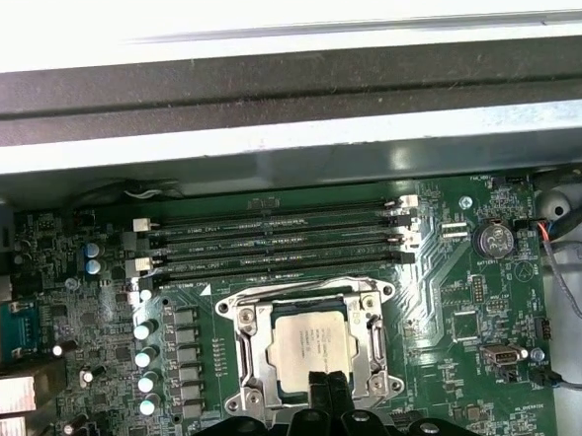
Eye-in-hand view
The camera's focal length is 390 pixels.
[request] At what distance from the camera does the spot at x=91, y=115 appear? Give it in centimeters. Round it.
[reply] Looks like 7 centimeters.
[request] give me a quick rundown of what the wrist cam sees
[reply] The camera is looking down at a motherboard inside a metal chassis, with a processor in its socket and long memory slots beside it. The black gripper is at the bottom edge, right next to the processor. Some cables and a round battery are over on the right.
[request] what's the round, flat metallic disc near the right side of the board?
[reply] A coin cell battery.
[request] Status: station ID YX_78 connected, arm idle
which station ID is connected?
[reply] The connected station ID is YX_78.
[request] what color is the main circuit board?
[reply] The board is green.
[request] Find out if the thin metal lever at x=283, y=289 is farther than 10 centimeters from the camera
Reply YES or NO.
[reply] YES.
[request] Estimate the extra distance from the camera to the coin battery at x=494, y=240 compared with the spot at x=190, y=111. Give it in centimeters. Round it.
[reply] by 15 centimeters
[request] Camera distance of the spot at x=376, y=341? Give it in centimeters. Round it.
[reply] Maybe 22 centimeters.
